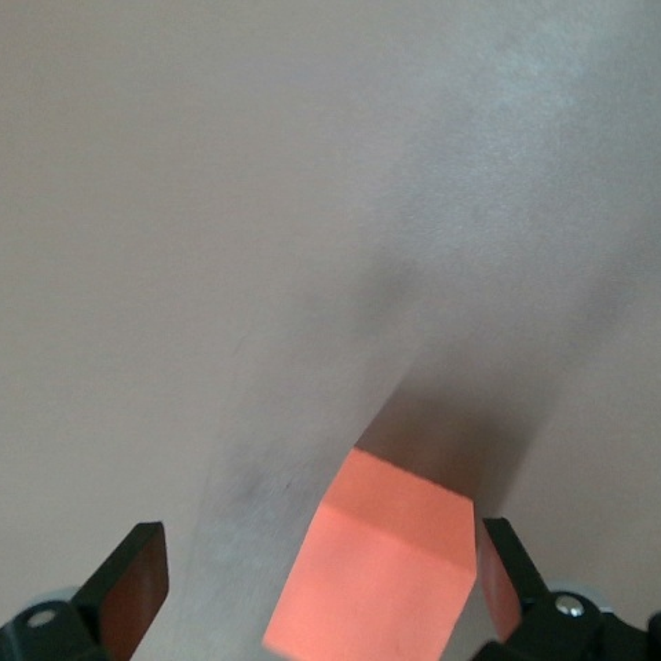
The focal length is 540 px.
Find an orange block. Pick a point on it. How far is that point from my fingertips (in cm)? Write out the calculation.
Where the fingertips would meet: pixel (326, 526), depth ≈ 16.4 cm
Orange block: pixel (380, 579), depth ≈ 18.0 cm
Ahead = object depth - fingertip depth = 18.0 - 16.4 = 1.6 cm
Right of the fingertips ≈ 1.7 cm
Down from the fingertips ≈ 2.4 cm
Distance = √(ahead² + right² + down²) = √(1.6² + 1.7² + 2.4²) = 3.3 cm
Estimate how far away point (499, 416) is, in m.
0.227
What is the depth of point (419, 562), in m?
0.177
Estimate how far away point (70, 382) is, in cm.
26.4
